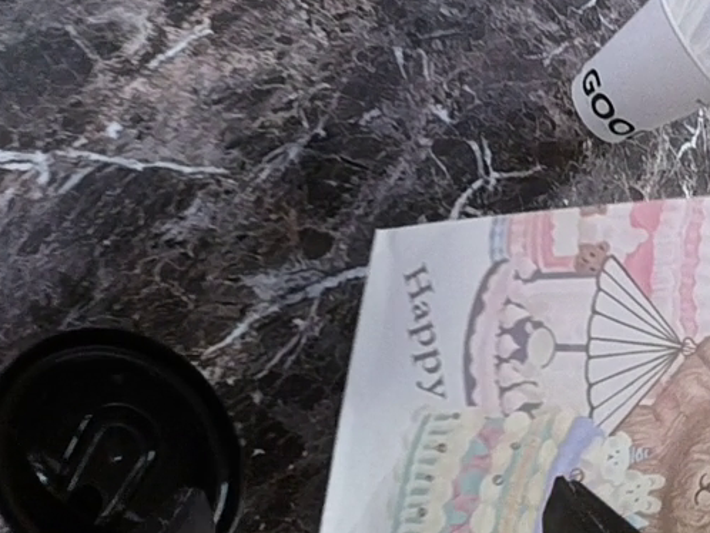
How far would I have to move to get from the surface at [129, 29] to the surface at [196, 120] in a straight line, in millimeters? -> 73 millimeters
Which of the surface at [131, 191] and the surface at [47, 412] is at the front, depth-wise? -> The surface at [47, 412]
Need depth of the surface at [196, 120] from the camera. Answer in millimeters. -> 231 millimeters
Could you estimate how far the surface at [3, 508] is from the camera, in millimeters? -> 119 millimeters
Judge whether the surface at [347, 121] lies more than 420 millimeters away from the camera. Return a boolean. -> False
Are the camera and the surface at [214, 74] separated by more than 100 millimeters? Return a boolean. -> True
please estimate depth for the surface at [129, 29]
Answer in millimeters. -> 229 millimeters
